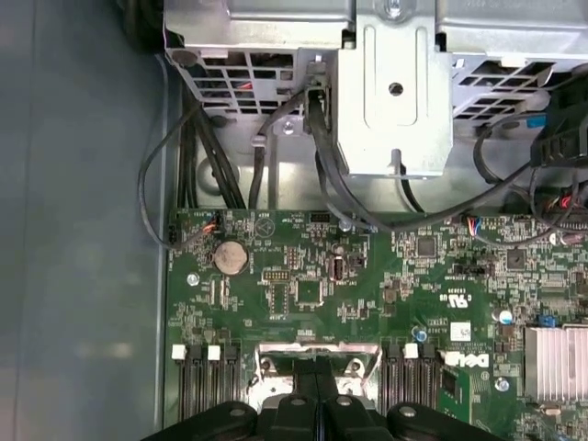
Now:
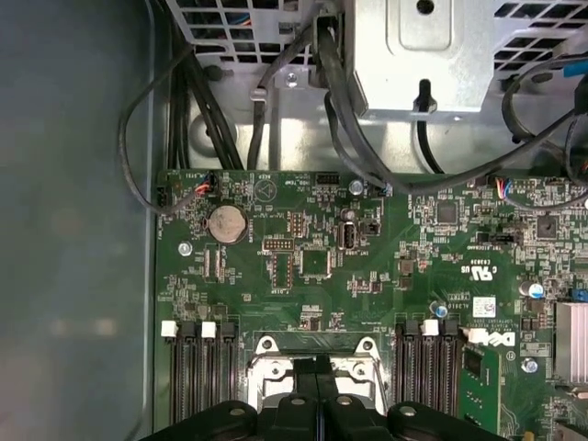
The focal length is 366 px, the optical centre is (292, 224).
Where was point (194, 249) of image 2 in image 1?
[201, 279]
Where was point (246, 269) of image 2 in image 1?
[247, 297]
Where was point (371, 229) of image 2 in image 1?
[358, 262]
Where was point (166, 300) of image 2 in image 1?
[176, 325]
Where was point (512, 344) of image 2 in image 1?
[486, 365]
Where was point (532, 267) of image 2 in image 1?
[503, 296]
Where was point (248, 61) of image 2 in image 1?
[250, 112]
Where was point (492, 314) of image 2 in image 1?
[468, 338]
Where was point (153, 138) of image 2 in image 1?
[166, 181]
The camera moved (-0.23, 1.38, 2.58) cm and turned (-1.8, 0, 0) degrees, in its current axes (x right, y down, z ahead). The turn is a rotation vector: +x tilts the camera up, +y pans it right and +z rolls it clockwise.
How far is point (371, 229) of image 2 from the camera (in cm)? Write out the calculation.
In image 1: (358, 262)
Lens distortion: small
Corrected for the turn = (358, 262) rotated by (1.8, 0, 0) degrees = (358, 250)
Parallax in y = 250 - 229 = 21 px
Pixels from centre = 250 - 224 = 26 px
Depth = (focal length * move down - pixels from centre * move ahead) / parallax = (366 * 1.38 - 26 * 2.58) / 21 = (505.08 - 67.08) / 21 = 438 / 21 = 20.9 cm
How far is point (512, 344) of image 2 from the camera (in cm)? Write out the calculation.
In image 1: (486, 365)
Lens distortion: small
Corrected for the turn = (486, 365) rotated by (1.8, 0, 0) degrees = (484, 352)
Parallax in x = 484 - 512 = -28 px
Pixels from centre = 484 - 292 = 192 px
Depth = (focal length * move right - pixels from centre * move ahead) / parallax = (366 * (-0.23) - 192 * 2.58) / (-28) = (-84.18 - 495.36) / (-28) = -579.54 / (-28) = 20.7 cm
